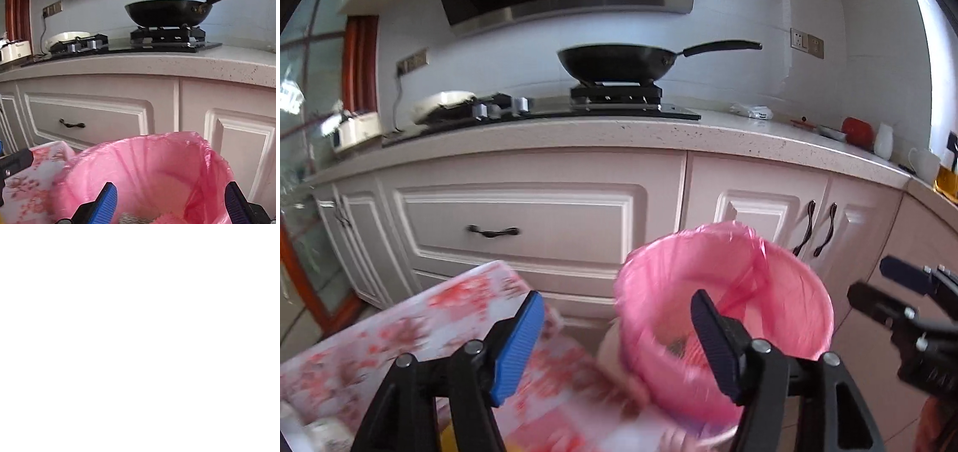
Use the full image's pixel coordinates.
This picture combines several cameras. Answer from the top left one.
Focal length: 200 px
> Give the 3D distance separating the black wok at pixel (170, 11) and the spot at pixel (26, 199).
599 millimetres
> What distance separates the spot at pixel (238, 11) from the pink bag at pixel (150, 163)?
775 millimetres
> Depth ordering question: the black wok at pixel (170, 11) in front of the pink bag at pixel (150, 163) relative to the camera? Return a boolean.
False
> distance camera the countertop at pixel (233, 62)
299 millimetres
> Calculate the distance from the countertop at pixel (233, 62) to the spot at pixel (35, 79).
644 millimetres
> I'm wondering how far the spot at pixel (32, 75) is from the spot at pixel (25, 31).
1200 millimetres
